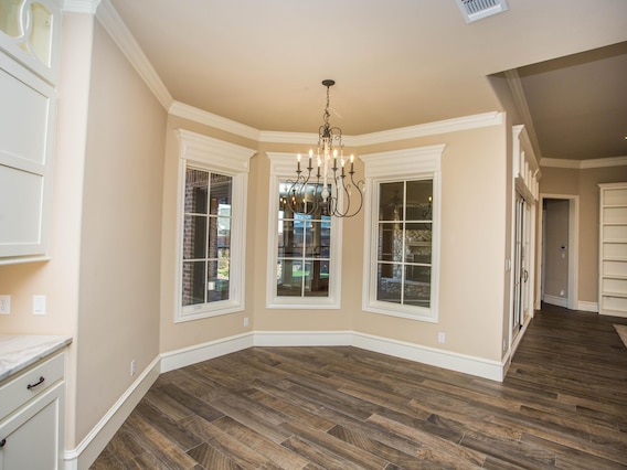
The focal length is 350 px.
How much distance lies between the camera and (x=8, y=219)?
1.63 m

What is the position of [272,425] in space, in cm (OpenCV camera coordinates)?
(-32, 145, 268)

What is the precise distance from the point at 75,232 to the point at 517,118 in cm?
464

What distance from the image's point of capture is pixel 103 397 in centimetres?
230

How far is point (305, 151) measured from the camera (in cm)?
457

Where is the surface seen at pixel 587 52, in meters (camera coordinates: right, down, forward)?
(2.45, -1.64, 3.24)

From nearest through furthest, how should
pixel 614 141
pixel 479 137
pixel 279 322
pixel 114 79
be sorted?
pixel 114 79, pixel 479 137, pixel 279 322, pixel 614 141

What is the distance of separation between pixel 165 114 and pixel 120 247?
5.23 ft

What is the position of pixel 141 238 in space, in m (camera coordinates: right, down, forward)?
(-1.46, 0.03, 2.93)

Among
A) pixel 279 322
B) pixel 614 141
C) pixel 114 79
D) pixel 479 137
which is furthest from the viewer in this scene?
pixel 614 141

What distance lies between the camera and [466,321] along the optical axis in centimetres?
392

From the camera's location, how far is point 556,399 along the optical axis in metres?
3.32

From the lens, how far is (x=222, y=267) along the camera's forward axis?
165 inches

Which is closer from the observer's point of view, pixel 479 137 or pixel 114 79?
pixel 114 79

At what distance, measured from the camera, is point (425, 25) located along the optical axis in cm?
229

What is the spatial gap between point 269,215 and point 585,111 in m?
4.29

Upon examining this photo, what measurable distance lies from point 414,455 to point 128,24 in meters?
3.43

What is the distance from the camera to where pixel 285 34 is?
2.40 meters

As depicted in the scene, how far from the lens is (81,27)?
2005 millimetres

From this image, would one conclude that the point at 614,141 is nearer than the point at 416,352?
No

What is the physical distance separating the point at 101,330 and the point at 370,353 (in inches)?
123

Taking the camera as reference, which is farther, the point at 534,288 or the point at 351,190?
the point at 534,288

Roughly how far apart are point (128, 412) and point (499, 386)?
11.2 feet
